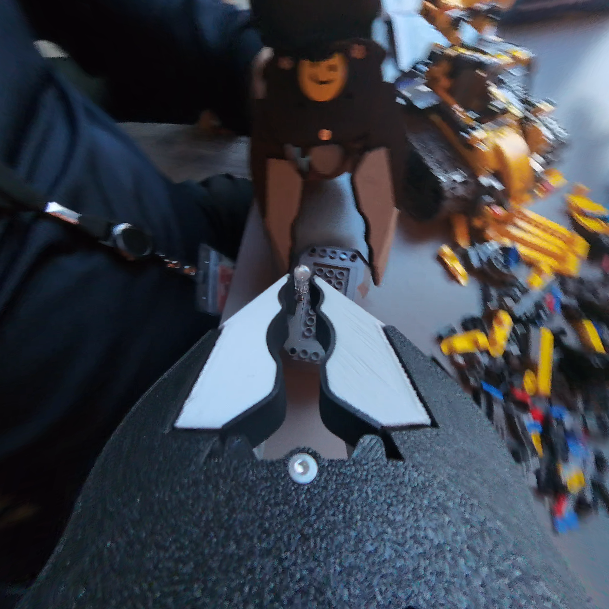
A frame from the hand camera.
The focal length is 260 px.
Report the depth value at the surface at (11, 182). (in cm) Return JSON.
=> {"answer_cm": 14.5}
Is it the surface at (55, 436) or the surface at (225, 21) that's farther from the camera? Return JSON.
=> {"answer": "surface at (225, 21)"}
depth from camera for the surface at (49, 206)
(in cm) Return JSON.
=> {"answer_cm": 16.1}
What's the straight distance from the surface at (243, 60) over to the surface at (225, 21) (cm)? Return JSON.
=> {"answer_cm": 4.1}
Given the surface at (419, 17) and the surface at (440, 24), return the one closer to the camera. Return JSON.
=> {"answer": "surface at (440, 24)"}
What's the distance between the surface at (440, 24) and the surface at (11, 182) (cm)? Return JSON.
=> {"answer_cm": 32.9}
